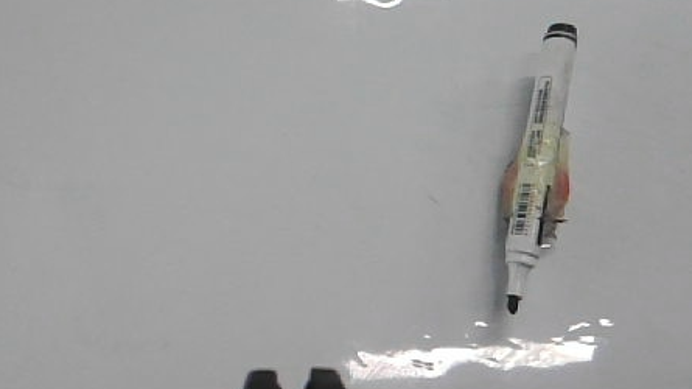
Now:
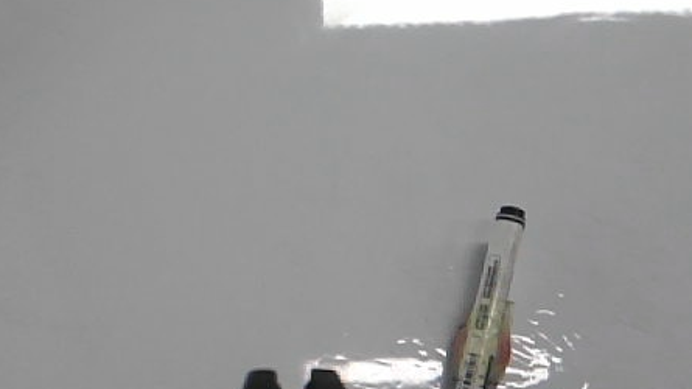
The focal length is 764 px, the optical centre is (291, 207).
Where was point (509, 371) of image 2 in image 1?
[569, 207]
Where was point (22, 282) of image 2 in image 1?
[18, 145]
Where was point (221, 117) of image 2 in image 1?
out of view
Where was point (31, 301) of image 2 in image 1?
[29, 164]
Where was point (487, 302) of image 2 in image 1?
[540, 127]
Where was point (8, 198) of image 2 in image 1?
[0, 59]
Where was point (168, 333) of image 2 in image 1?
[181, 191]
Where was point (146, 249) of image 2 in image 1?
[153, 105]
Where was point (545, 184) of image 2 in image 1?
[596, 10]
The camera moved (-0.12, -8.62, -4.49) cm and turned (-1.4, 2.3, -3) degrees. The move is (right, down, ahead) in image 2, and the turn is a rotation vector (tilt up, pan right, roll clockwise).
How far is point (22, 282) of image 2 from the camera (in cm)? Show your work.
Same point in image 1: (18, 145)
Lens distortion: small
Without the rotation = (18, 145) rotated by (1.4, -2.3, 3) degrees = (-14, 110)
Parallax in y = 110 - 282 = -172 px
Pixels from centre = 110 - 207 = -97 px
Depth = (focal length * move down - pixels from centre * move ahead) / parallax = (764 * (-8.62) - (-97) * (-4.49)) / (-172) = (-6585.68 - 435.53) / (-172) = -7021.21 / (-172) = 40.8 cm
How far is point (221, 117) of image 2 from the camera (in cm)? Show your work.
Same point in image 1: out of view, so can't triangulate
Depth ~ 43.7 cm
